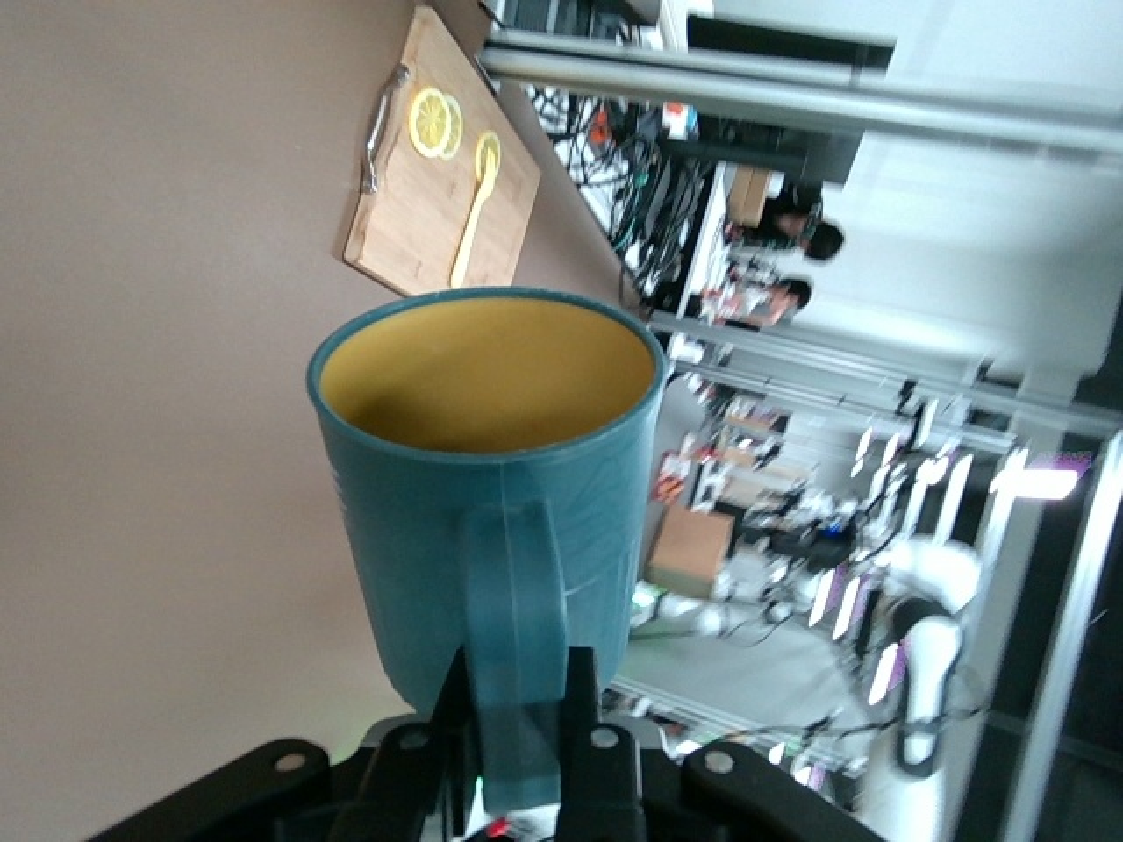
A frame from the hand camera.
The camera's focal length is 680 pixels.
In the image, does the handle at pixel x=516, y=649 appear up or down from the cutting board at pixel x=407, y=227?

Down

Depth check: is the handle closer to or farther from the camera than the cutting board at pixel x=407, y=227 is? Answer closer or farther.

Closer

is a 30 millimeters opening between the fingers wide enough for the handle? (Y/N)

Y

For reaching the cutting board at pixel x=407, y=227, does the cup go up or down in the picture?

Up

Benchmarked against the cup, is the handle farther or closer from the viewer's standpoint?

Closer

